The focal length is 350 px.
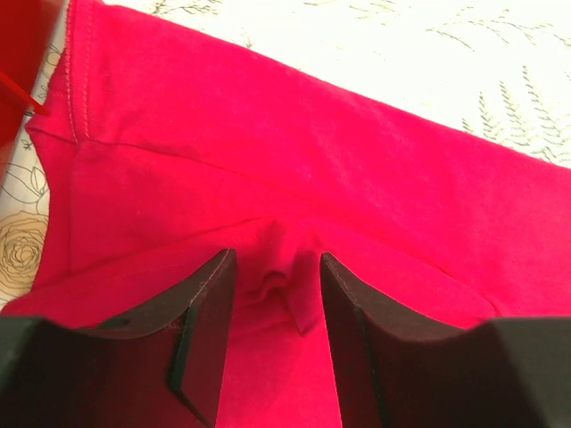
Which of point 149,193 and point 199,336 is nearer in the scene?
point 199,336

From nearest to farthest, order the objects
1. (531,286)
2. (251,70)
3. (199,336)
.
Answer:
1. (199,336)
2. (251,70)
3. (531,286)

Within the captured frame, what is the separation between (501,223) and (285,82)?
0.143 m

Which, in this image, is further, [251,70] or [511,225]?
[511,225]

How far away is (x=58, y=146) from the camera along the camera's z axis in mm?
156

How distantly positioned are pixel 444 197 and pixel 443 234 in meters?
0.021

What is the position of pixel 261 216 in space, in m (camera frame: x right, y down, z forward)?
(-0.008, -0.001, 0.167)

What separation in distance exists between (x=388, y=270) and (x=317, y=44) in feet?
0.415

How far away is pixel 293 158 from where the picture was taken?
0.567ft

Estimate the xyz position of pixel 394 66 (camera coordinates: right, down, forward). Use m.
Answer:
(0.066, -0.085, 0.197)

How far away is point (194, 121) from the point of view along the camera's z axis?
16.2cm

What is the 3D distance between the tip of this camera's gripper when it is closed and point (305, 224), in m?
0.028

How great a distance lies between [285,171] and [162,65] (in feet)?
0.247

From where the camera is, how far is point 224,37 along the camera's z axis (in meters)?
0.181

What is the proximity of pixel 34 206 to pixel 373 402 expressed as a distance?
0.165 meters

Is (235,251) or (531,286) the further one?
(531,286)

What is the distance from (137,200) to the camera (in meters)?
0.155

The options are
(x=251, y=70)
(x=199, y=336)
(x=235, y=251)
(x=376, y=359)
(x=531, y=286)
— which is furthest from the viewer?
(x=531, y=286)

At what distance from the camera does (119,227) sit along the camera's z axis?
6.08 inches

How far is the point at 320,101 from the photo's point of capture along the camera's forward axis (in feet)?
0.590

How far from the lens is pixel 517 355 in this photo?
0.104 ft

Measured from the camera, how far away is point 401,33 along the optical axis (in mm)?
199

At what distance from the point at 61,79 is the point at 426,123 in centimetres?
18.3

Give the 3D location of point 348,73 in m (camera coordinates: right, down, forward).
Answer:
(0.038, -0.079, 0.191)

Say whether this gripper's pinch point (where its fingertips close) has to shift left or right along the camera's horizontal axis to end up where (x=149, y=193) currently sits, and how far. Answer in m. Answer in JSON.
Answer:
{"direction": "left", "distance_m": 0.056}

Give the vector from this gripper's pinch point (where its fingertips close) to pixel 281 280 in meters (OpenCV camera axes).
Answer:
(0.003, 0.010, 0.009)

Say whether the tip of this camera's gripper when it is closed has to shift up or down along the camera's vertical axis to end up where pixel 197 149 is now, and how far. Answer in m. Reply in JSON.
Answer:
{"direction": "up", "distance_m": 0.050}
